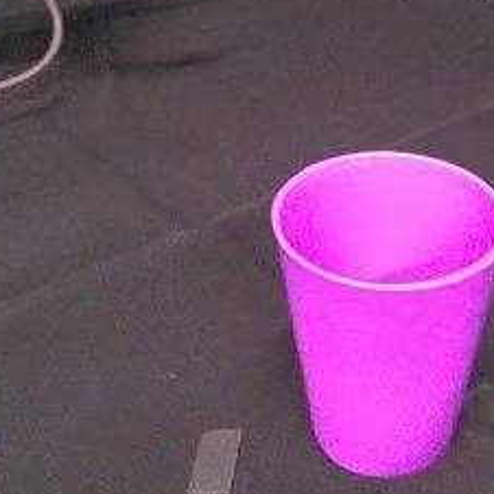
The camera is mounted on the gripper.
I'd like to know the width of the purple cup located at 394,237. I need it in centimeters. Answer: My estimate is 5.5 cm.
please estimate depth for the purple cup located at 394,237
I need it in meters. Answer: 0.268 m, roughly.
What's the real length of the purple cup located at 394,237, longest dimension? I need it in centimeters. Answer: I'd put the purple cup located at 394,237 at 9.4 cm.
